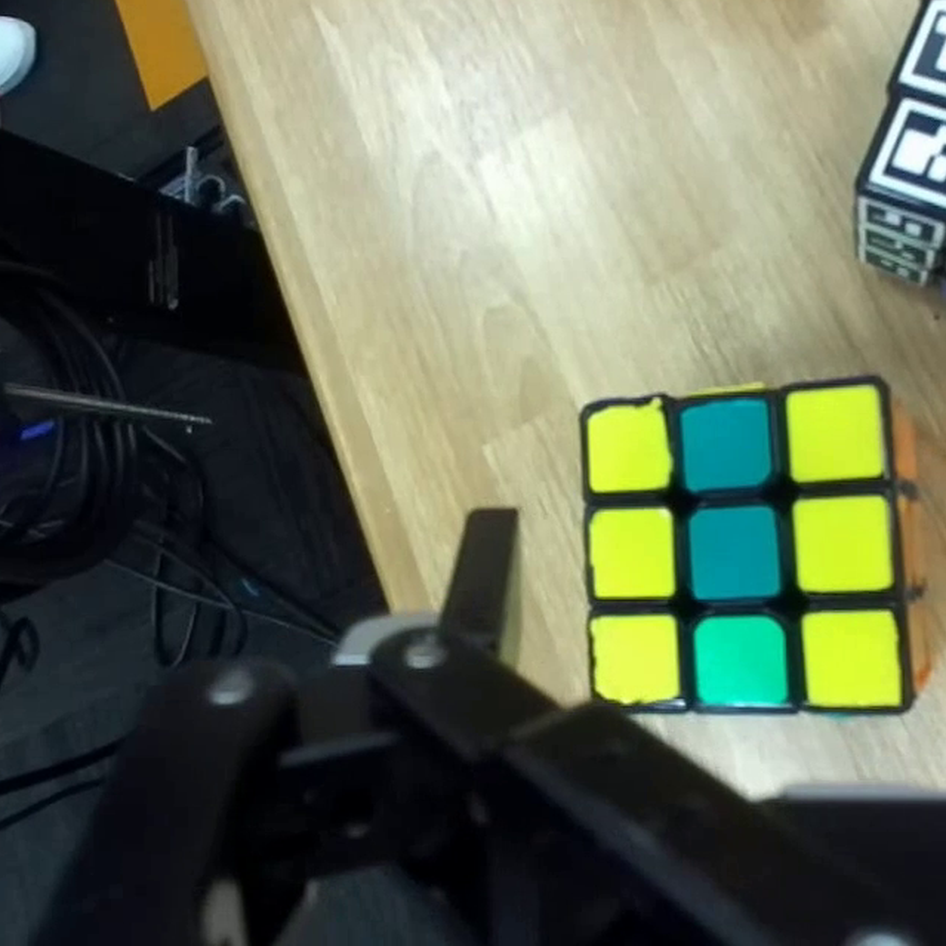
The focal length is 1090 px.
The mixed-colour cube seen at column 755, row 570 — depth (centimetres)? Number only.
17.5
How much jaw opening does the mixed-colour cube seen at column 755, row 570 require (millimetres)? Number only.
54
